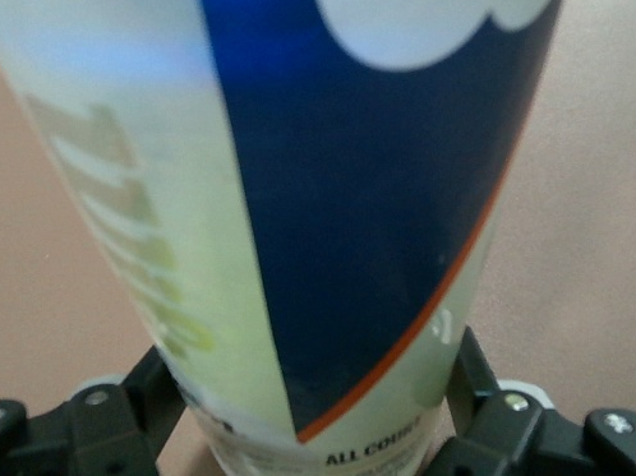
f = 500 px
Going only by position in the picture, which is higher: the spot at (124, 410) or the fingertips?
the fingertips

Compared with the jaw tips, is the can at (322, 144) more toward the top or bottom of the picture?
top

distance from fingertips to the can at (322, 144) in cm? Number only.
12

